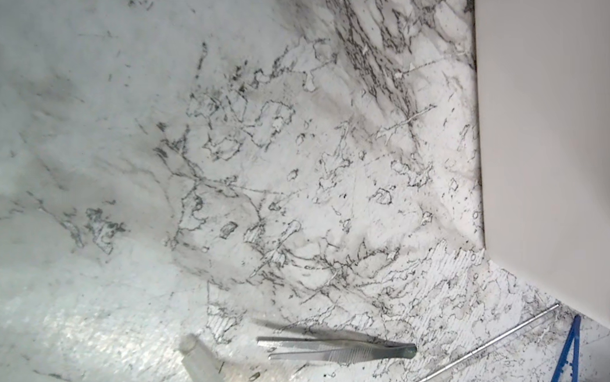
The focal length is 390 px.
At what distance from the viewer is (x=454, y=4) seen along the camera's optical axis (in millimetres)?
225

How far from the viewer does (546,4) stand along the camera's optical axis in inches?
7.12

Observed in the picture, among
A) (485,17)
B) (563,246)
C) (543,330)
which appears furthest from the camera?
(543,330)

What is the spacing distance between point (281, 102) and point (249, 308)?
99 millimetres

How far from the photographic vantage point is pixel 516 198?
0.731 feet

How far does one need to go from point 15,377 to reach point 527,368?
368mm

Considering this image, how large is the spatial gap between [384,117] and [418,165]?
0.124ft

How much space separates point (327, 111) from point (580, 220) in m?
0.143

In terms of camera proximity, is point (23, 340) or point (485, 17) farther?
point (485, 17)

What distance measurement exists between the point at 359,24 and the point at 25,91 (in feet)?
0.461

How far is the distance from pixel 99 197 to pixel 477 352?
0.902 ft

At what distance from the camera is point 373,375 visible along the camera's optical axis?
24.9 centimetres

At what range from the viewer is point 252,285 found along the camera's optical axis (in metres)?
0.205

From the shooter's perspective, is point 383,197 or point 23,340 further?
point 383,197

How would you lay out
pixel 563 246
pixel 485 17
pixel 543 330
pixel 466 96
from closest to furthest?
1. pixel 563 246
2. pixel 485 17
3. pixel 466 96
4. pixel 543 330

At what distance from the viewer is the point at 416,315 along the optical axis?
25.5 centimetres

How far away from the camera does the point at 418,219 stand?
0.793 feet

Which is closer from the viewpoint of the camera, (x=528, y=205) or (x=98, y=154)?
(x=98, y=154)

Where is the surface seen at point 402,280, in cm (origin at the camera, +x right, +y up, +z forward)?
(6.5, -5.6, 24.5)

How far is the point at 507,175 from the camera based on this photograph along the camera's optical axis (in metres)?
0.225

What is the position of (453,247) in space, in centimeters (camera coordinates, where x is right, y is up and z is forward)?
(10.5, -3.7, 25.9)

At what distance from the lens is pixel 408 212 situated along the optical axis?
0.237 metres

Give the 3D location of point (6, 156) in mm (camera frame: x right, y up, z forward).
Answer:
(-103, 10, 161)
